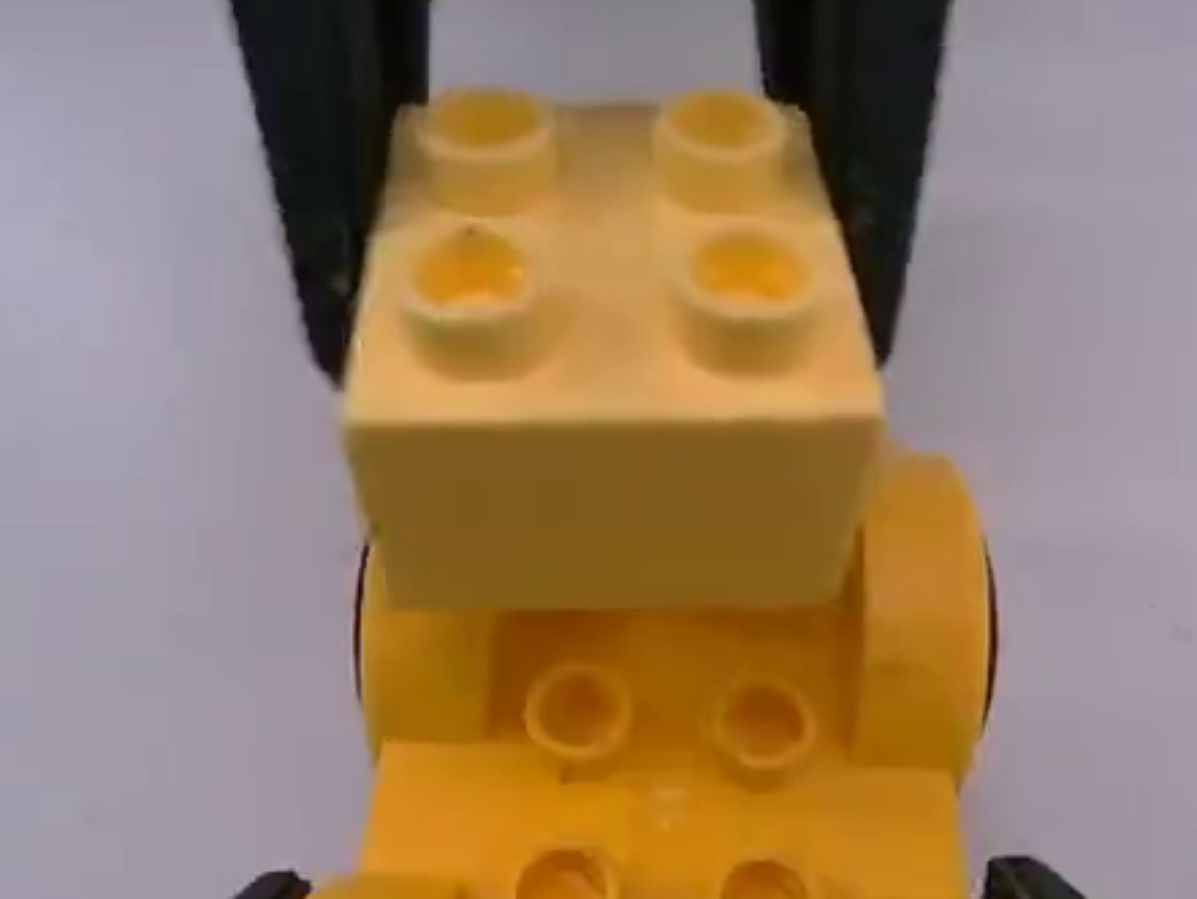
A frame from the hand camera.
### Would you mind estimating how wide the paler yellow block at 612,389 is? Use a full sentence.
The width of the paler yellow block at 612,389 is 3.1 centimetres.

